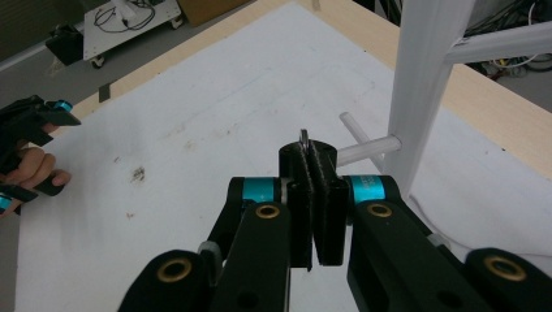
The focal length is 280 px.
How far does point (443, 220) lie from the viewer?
0.791 feet

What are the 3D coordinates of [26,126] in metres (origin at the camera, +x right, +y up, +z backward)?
(-0.279, 0.032, -0.315)

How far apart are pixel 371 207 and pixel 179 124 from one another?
1.173 feet

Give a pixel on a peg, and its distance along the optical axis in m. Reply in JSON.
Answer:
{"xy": [366, 148], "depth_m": 0.127}

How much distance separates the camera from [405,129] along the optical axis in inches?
5.02

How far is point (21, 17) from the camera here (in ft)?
6.851

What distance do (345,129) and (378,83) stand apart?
0.240 ft

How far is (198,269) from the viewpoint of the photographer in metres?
0.054

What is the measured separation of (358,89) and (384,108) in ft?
0.142

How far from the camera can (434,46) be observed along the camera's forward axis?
0.090 metres

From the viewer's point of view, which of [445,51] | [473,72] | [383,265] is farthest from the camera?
[473,72]

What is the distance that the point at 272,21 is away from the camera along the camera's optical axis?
458 millimetres

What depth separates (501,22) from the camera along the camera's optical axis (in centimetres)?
116.3

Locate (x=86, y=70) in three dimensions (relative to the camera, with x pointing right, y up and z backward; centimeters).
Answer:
(-126.3, 56.7, -187.6)

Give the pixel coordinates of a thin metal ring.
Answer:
(302, 138)

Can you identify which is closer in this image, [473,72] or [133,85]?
[473,72]

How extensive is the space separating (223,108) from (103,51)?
1805mm

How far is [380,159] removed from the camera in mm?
180

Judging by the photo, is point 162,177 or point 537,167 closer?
point 537,167
